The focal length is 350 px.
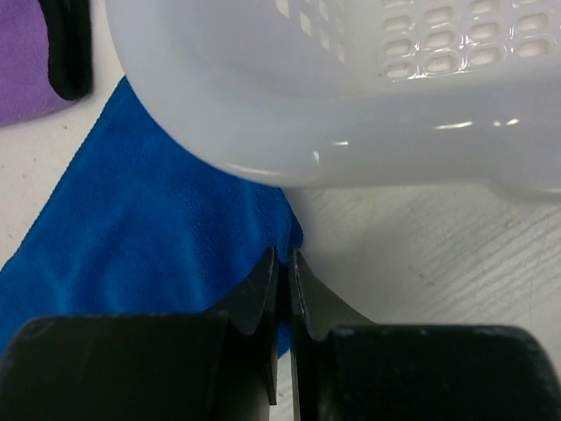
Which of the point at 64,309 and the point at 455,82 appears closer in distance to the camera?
the point at 455,82

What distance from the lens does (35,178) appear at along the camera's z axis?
20.8cm

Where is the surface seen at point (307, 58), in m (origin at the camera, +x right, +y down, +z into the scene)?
(0.009, -0.069, 0.151)

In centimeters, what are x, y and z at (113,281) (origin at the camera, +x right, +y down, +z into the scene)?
(-9.4, 3.6, 18.5)

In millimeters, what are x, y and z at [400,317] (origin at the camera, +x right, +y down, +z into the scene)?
(49, 44, 149)

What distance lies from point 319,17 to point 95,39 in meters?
0.128

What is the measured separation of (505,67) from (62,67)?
0.208 meters

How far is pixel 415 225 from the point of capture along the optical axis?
145 mm

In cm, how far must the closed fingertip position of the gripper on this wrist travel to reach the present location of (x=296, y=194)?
3.0

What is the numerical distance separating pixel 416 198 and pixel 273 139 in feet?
0.213

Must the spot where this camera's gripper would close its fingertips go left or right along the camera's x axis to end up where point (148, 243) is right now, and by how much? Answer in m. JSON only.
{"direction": "left", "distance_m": 0.070}

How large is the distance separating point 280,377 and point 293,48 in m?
0.153

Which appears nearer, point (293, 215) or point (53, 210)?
point (293, 215)

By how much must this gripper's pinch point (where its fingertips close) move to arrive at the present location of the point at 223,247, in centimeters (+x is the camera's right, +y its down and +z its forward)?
(-2.9, -0.3, 1.5)

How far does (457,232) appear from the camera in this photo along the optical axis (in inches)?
5.53

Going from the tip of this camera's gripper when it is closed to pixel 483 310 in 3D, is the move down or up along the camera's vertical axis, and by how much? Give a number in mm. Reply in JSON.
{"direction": "down", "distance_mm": 20}

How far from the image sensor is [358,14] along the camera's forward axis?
0.477 ft

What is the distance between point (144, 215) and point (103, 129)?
2.02 inches

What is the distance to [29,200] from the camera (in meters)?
0.210

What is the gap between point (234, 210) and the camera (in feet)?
0.532

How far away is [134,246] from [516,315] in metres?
0.179

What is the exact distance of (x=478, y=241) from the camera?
0.138m

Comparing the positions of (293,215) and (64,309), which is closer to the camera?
(293,215)

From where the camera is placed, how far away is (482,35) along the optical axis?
0.131 metres

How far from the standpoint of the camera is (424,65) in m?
0.138
